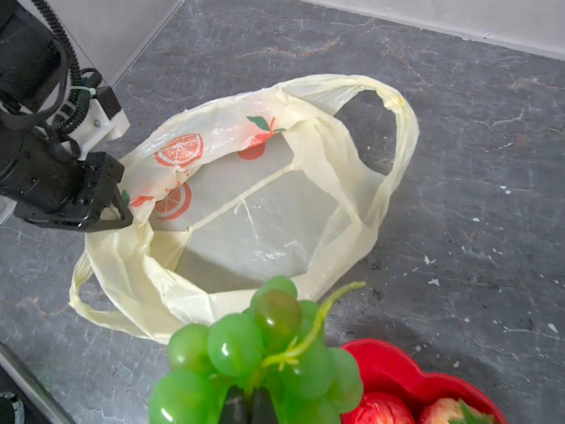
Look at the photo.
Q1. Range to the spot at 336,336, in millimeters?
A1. 351 mm.

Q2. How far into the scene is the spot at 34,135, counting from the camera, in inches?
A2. The spot at 34,135 sits about 9 in away.

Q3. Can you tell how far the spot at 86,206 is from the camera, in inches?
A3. Somewhere near 10 in.

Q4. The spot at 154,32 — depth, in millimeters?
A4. 631 mm.

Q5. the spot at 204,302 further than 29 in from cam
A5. no

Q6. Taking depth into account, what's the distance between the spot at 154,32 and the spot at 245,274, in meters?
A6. roughly 0.54 m

